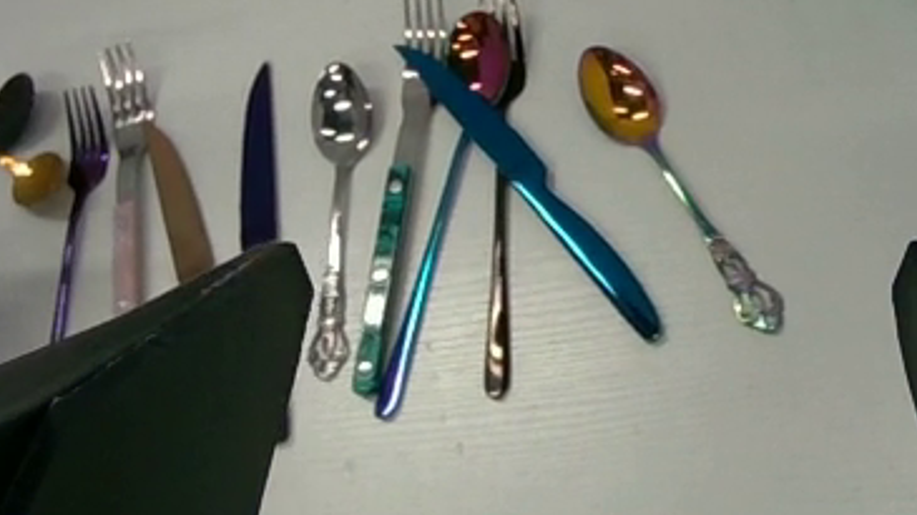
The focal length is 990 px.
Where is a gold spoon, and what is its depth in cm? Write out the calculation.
Pixel: (616, 91)
Edges: (588, 49), (775, 329)
Size in the image = √((775 - 588)² + (329 - 49)²) = 337 px
True size ≈ 16.3 cm
Depth = focal length × true size / size in the image = 990 × 16.3 / 337 = 47.9 cm
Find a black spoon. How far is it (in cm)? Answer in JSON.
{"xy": [8, 116], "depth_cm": 56.2}
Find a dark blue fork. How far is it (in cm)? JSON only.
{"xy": [86, 129], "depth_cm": 56.4}
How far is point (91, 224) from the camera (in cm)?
53.8
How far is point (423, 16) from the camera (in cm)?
55.3
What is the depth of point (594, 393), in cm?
44.0
